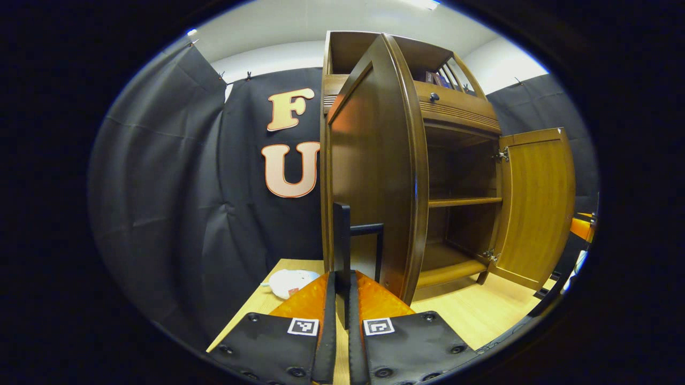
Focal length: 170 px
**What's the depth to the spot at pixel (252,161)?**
Approximately 86.4 centimetres.

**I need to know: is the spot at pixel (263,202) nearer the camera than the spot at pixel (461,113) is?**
no

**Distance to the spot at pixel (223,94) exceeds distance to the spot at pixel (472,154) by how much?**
I'd say 23.0 centimetres.

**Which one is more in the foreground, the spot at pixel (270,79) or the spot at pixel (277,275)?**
It looks like the spot at pixel (277,275) is nearer.

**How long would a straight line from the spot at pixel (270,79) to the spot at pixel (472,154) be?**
My estimate is 125.3 centimetres.

